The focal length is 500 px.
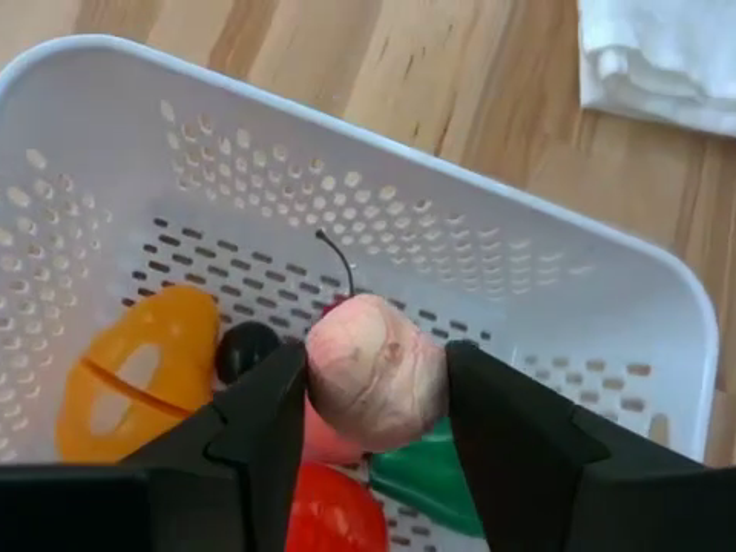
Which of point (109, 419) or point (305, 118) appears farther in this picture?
point (109, 419)

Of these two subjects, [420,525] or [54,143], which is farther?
[420,525]

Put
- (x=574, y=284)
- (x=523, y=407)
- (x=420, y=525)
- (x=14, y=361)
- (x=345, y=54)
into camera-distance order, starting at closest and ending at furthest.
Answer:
(x=523, y=407) → (x=14, y=361) → (x=574, y=284) → (x=420, y=525) → (x=345, y=54)

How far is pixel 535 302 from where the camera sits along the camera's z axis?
190 millimetres

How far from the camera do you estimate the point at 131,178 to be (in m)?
0.16

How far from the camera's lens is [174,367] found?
0.16 metres

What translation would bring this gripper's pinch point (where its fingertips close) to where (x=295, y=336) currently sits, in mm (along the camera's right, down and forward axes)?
(-32, 4, 84)

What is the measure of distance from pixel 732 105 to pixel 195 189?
25.5 cm

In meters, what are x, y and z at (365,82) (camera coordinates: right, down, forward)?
(-0.001, -0.086, 0.220)

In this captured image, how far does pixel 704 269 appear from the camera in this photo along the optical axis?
0.812 feet

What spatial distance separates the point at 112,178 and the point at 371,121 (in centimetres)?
11.1

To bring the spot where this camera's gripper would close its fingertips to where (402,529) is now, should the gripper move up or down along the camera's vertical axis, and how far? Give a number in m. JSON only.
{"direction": "down", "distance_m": 0.078}

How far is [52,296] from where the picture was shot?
0.483 feet

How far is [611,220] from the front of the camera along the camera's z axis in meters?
0.24

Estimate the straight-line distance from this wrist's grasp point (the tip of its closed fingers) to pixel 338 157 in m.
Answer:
0.06

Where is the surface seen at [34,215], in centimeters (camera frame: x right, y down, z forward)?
(-9.0, -1.6, 12.9)

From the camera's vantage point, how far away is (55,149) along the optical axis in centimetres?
12.6

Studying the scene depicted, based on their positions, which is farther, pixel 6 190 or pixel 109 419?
pixel 109 419

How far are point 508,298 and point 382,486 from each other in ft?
0.28

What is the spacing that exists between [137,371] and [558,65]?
0.23 m

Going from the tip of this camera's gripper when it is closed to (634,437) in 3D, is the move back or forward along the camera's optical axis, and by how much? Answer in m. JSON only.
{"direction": "back", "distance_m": 0.043}

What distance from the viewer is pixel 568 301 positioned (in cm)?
17.5

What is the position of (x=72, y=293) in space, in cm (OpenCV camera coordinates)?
(-9.8, 0.6, 15.8)

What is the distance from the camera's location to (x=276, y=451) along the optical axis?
7.2 centimetres

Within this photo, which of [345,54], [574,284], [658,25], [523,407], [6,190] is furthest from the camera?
[658,25]

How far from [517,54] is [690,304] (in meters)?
0.15

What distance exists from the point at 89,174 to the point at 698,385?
0.18 meters
